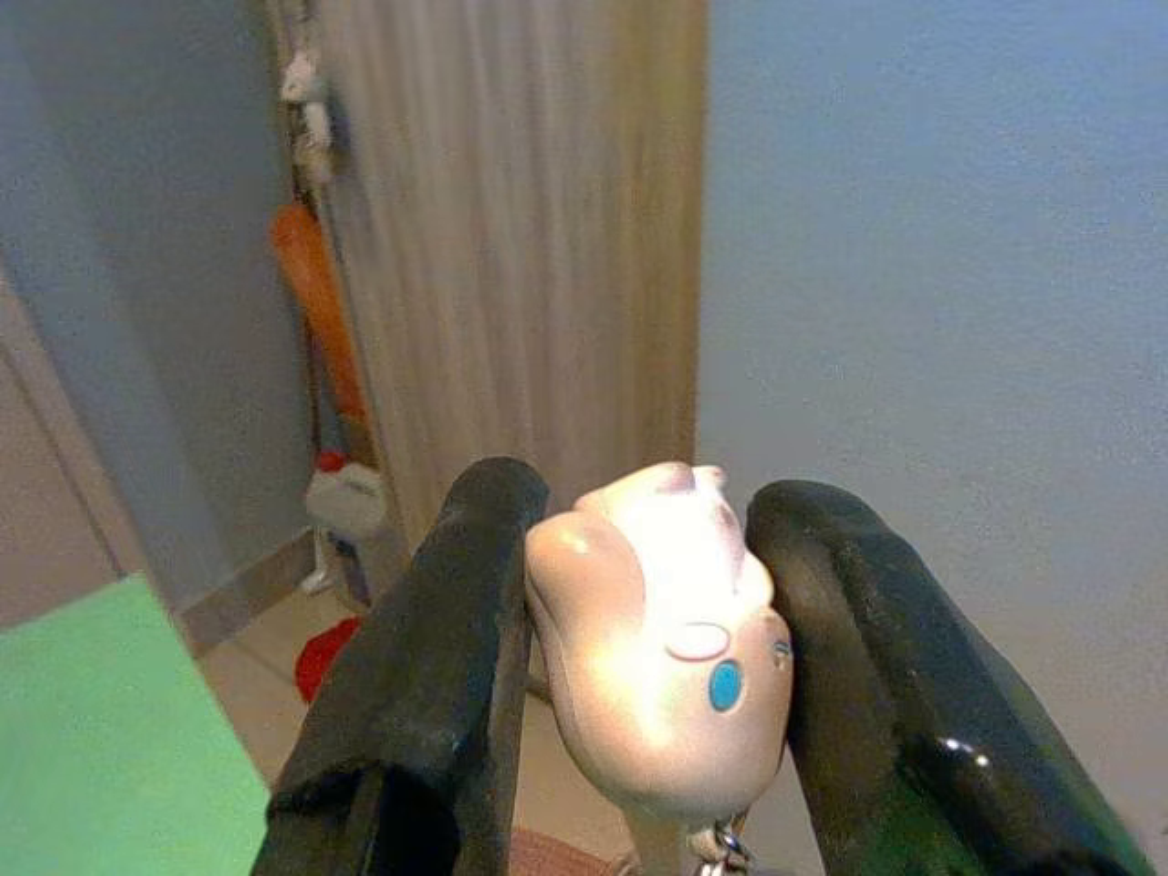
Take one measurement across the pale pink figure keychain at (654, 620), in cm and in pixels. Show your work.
Actual span ~ 3.8 cm
Endpoints: (611, 484), (718, 820)
Span in the image = sqrt((718 - 611)**2 + (820 - 484)**2) = 353 px
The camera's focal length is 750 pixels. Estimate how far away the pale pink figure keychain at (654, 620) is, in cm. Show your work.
Depth = focal length * actual span / span in the image = 750 * 3.8 / 353 = 8.1 cm
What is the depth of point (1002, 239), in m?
0.279
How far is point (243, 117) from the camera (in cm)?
90.6
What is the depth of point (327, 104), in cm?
68.5
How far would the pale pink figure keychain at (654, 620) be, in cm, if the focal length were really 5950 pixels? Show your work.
Depth = focal length * actual span / span in the image = 5950 * 3.8 / 353 = 64.1 cm
